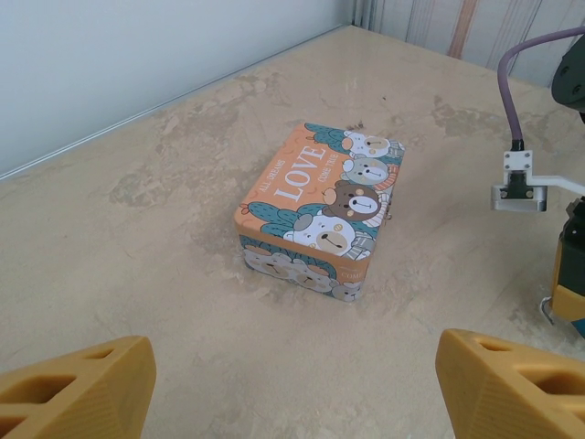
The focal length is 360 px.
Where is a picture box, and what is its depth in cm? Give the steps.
Location: (315, 205)
Endpoints: (256, 182), (380, 224)
Span in pixels = sqrt((380 - 256)**2 + (224 - 182)**2) = 131 px
Physical span ~ 12.8 cm
Distance = focal length * physical span / span in pixels = 360 * 12.8 / 131 = 35.2 cm
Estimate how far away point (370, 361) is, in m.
0.310
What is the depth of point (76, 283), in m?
0.372
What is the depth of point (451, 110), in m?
0.573
